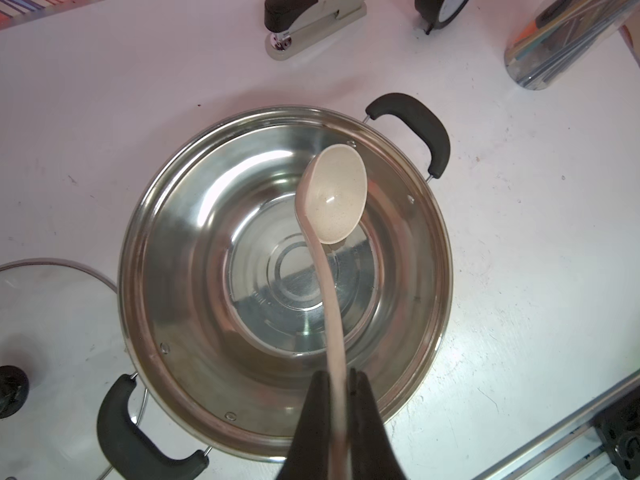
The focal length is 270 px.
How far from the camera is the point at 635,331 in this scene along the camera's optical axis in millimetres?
320

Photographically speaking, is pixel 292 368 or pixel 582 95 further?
pixel 582 95

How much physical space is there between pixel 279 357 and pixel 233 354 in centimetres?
5.2

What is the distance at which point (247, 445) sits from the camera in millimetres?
199

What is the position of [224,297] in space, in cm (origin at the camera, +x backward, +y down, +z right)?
(-30.9, 5.9, -10.4)

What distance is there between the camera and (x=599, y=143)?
1.161ft

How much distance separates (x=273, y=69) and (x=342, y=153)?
8.08 inches

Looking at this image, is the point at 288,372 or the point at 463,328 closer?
the point at 288,372

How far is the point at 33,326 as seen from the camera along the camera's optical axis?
1.058 feet

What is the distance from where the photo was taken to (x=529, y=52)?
34.2 centimetres

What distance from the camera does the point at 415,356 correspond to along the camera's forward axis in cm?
23.0

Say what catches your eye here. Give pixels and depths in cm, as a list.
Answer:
- spoon (333, 195): 26.0 cm
- open pot (156, 233): 23.6 cm
- counter (539, 249): 33.5 cm

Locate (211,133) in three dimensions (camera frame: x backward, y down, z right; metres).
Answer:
(-0.234, -0.084, -0.090)

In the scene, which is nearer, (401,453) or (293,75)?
(401,453)

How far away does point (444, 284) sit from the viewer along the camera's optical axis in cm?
22.5

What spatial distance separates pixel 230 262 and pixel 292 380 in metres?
0.140

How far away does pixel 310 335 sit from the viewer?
1.050 ft

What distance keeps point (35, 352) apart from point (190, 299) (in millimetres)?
202
